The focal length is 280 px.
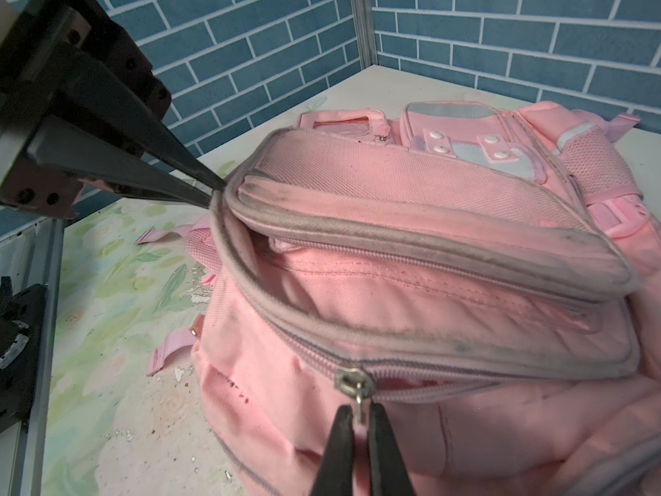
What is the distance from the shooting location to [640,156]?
29.6 cm

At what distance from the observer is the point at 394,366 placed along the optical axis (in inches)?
3.69

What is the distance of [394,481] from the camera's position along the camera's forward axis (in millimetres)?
60

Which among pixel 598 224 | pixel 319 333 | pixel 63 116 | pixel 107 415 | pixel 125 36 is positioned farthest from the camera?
pixel 107 415

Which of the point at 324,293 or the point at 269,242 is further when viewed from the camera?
the point at 269,242

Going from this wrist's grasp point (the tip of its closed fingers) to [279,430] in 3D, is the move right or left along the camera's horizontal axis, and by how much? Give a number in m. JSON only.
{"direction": "left", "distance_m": 0.028}

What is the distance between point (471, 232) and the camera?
0.437 ft

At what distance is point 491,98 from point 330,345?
0.53 meters

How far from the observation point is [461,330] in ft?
0.34

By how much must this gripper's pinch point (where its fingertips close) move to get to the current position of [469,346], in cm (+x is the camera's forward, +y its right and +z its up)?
(0.9, 4.5, 1.9)

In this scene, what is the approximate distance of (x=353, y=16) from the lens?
67.9cm

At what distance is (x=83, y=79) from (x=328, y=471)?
17.7cm

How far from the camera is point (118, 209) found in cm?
53.4

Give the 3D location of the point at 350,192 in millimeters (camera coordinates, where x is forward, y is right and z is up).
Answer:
(178, 14, 32)

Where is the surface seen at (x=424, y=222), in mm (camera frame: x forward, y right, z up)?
(133, 46, 11)

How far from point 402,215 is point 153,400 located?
282 mm

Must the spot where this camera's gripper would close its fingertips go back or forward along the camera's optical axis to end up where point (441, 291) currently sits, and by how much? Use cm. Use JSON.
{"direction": "forward", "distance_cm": 2.6}

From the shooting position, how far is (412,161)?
0.680 ft

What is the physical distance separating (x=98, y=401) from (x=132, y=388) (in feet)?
0.11

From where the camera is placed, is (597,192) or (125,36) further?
(597,192)

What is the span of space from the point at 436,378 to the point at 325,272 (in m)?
0.06

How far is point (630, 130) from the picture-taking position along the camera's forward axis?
0.33m

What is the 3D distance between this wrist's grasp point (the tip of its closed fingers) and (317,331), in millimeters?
30

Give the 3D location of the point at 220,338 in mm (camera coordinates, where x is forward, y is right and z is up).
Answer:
(130, -49, -39)

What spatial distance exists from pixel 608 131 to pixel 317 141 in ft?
1.30

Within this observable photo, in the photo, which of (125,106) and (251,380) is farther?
(125,106)

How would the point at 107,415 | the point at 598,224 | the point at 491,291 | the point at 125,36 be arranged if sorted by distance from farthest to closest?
1. the point at 107,415
2. the point at 598,224
3. the point at 125,36
4. the point at 491,291
